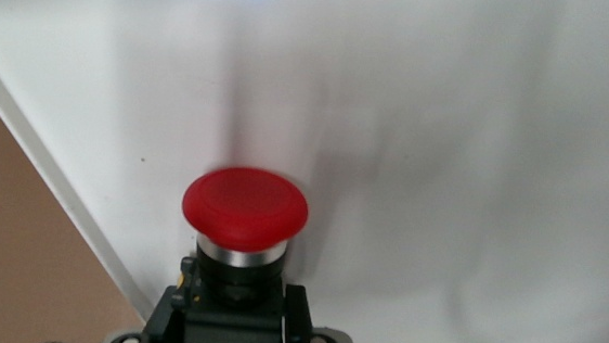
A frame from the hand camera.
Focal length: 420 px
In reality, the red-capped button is 3.8 cm wide.
